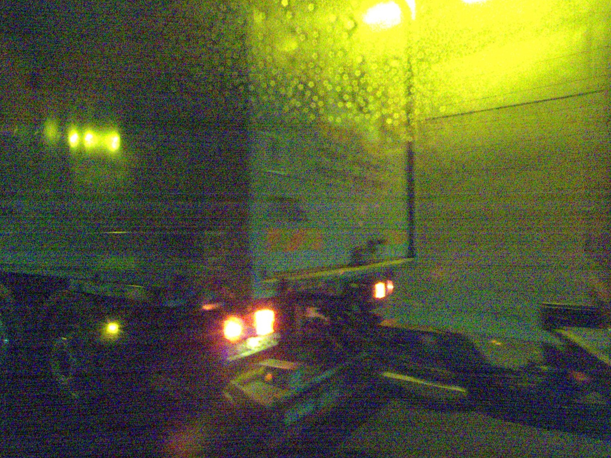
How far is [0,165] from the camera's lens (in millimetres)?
3991

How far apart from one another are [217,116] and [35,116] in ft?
7.68

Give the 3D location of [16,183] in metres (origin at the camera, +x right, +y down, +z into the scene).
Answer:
(-2.62, -0.39, 3.71)

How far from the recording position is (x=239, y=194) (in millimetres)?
2096

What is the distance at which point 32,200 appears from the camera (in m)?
3.53

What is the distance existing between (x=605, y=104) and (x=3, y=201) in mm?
4733

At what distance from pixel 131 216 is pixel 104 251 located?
40 cm

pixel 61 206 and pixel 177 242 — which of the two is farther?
pixel 61 206

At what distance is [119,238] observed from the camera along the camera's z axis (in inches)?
108

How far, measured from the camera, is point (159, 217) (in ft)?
8.20

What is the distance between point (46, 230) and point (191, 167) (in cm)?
184

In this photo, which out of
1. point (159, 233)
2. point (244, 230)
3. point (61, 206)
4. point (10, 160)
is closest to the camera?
point (244, 230)

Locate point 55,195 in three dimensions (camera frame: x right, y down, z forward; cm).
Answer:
(-203, -26, 330)

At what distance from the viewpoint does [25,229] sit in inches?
142

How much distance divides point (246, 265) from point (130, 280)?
45.0 inches

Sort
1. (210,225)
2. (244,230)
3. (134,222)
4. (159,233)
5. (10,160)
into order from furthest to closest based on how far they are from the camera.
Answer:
(10,160), (134,222), (159,233), (210,225), (244,230)

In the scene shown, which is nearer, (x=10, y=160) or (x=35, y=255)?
(x=35, y=255)

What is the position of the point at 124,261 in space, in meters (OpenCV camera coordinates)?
(-1.22, 0.21, 2.70)

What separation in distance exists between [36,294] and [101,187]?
1860 millimetres

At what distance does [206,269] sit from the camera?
2.22 m

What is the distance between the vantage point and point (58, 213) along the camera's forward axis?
3.26 metres

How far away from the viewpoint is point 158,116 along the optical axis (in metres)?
2.49

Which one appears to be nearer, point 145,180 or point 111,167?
point 145,180
